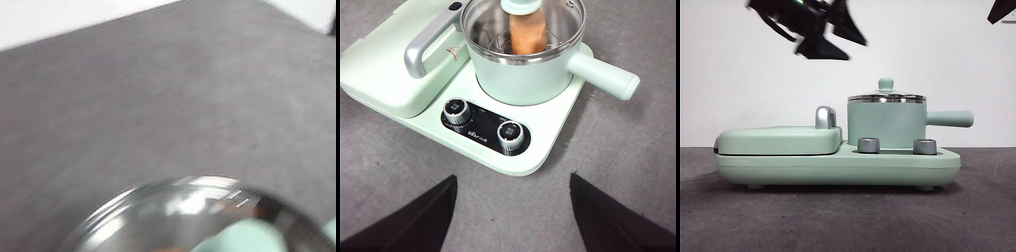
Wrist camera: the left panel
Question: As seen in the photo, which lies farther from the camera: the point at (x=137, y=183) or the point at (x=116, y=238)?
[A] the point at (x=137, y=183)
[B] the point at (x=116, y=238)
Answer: A

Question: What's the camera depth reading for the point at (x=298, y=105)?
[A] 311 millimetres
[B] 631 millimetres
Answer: B

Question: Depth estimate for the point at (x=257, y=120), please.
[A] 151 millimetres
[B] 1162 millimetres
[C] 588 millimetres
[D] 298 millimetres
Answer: C

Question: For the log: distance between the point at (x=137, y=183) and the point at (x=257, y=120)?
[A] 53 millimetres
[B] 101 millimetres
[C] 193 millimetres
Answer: C

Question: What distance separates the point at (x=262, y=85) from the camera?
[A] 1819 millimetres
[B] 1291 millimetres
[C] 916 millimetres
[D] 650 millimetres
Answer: D

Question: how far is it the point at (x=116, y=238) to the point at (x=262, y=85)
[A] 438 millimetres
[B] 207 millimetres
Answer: A

